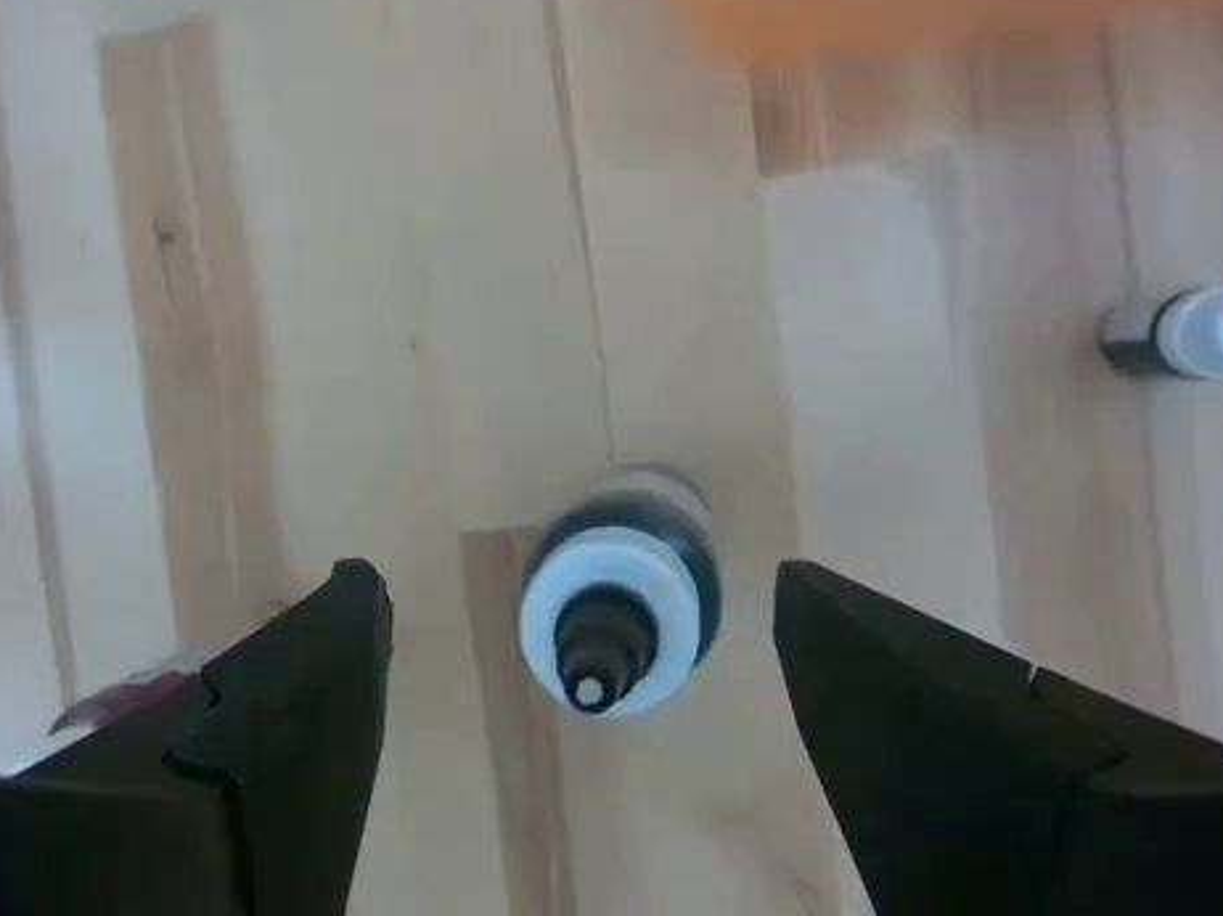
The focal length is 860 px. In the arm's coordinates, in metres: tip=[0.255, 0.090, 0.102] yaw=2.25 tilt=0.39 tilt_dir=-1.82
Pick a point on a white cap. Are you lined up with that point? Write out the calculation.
White cap: pixel (557, 583)
Going straight down, the gripper lands at: (606, 563)
Error right in the picture ≈ -0.007 m
Error up in the picture ≈ -0.004 m
Picture right, in the arm's axes = (cos(yaw), sin(yaw)) = (cos(2.25), sin(2.25)) = (-0.628, 0.778)
Picture up, in the arm's axes = (-sin(yaw), cos(yaw)) = (-0.778, -0.628)
Move = error right * picture right + error up * picture up = -0.007 * (-0.628, 0.778) + (-0.004) * (-0.778, -0.628) = (0.008, -0.003) m
New position = tip + move = (0.255, 0.090) + (0.008, -0.003) = (0.263, 0.087) m
Distance to move = sqrt(0.008^2 + (-0.003)^2) = 0.009 m
Lined up (within 0.02 m)? 0.009 < 0.02, so yes
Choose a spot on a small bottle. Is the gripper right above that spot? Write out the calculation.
Small bottle: pixel (1203, 334)
Going straight down, the gripper lands at: (606, 563)
Error right in the picture ≈ 0.106 m
Error up in the picture ≈ 0.037 m
Picture right, in the arm's axes = (cos(yaw), sin(yaw)) = (cos(2.25), sin(2.25)) = (-0.628, 0.778)
Picture up, in the arm's axes = (-sin(yaw), cos(yaw)) = (-0.778, -0.628)
Move = error right * picture right + error up * picture up = 0.106 * (-0.628, 0.778) + 0.037 * (-0.778, -0.628) = (-0.095, 0.059) m
New position = tip + move = (0.255, 0.090) + (-0.095, 0.059) = (0.160, 0.149) m
Distance to move = sqrt((-0.095)^2 + 0.059^2) = 0.112 m
Lined up (within 0.02 m)? 0.112 >= 0.02, so no
